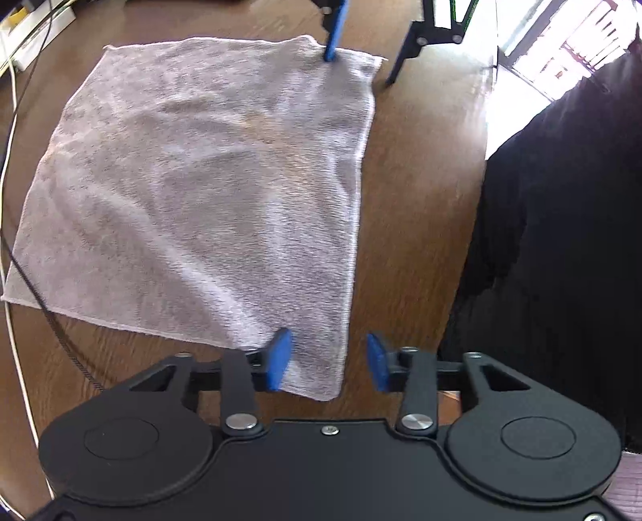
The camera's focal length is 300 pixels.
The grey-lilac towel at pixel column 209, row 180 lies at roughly 0.161 metres from the camera.
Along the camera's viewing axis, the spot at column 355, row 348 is 0.149 metres out.
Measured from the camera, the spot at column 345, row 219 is 0.160 metres away.
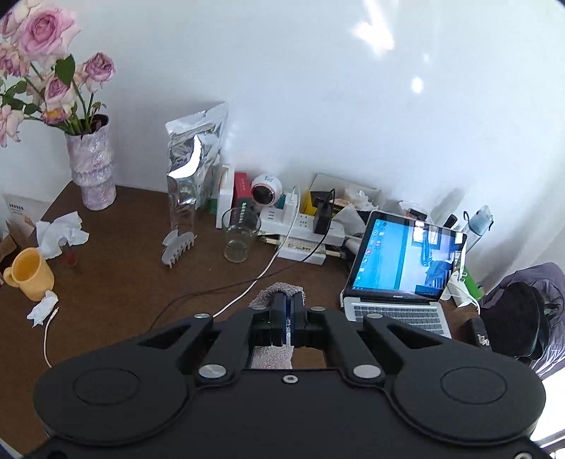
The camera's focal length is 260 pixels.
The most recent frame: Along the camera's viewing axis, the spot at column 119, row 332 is 0.393 metres out.
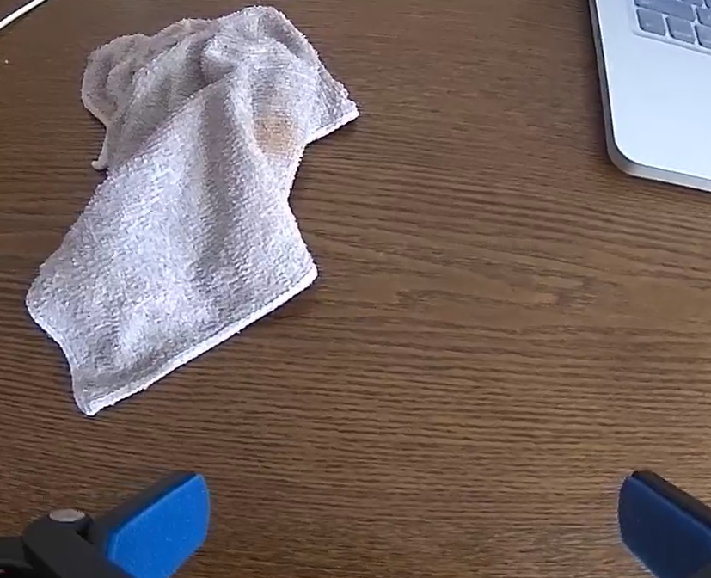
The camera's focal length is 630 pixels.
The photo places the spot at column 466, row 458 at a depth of 0.235 metres.
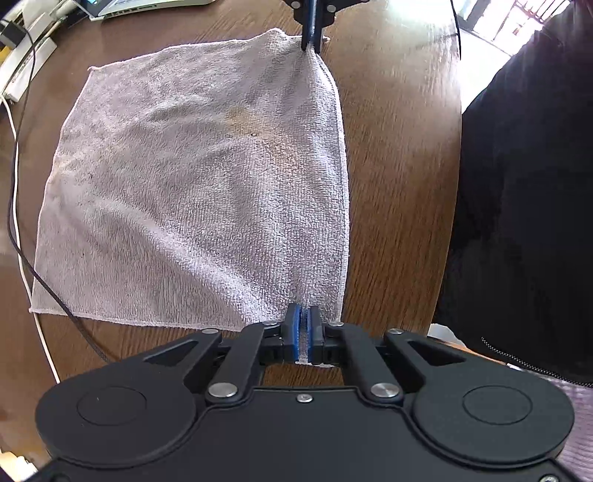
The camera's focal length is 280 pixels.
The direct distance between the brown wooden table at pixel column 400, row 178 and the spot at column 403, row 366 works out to 0.133 metres.
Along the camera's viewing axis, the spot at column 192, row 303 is 0.157 metres out.
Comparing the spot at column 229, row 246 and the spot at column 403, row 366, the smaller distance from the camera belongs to the spot at column 403, row 366.
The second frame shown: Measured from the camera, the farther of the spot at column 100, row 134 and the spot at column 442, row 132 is the spot at column 442, row 132.
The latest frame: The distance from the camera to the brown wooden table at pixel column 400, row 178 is 0.173 metres.
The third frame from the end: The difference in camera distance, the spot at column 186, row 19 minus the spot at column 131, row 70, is -0.063 metres.
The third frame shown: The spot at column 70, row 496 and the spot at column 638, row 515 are 0.211 metres apart.
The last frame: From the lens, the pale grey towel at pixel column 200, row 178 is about 0.170 metres away.
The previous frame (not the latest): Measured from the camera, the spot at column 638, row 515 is 0.110 metres away.
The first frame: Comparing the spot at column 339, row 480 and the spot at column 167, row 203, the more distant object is the spot at column 167, row 203.
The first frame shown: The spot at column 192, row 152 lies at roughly 0.163 metres from the camera.
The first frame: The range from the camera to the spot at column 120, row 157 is 0.158 metres.
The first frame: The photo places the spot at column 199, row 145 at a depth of 0.165 metres.
